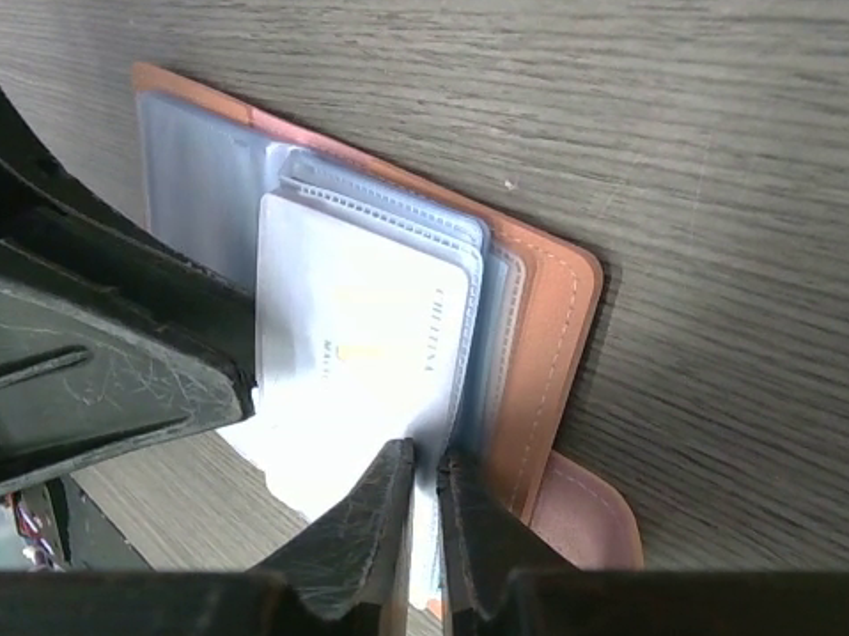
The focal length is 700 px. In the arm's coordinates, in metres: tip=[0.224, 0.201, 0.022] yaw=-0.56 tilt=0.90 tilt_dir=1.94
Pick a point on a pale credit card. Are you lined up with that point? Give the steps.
Pale credit card: at (355, 341)
Going straight down, the gripper lands at: (423, 456)
Offset right in the picture ≈ -0.017 m
Offset up in the picture ≈ 0.024 m
Picture right, in the arm's axes = (cos(yaw), sin(yaw)) = (cos(-0.56), sin(-0.56)) = (0.847, -0.531)
Picture up, in the arm's axes = (-sin(yaw), cos(yaw)) = (0.531, 0.847)
Move = offset right × picture right + offset up × picture up = -0.017 × (0.847, -0.531) + 0.024 × (0.531, 0.847) = (-0.002, 0.029) m
New position = tip + move = (0.224, 0.201) + (-0.002, 0.029) = (0.222, 0.230) m
Length of the move = √((-0.002)² + 0.029²) = 0.029 m
Lined up (within 0.02 m)? 0.029 ≥ 0.02, so no
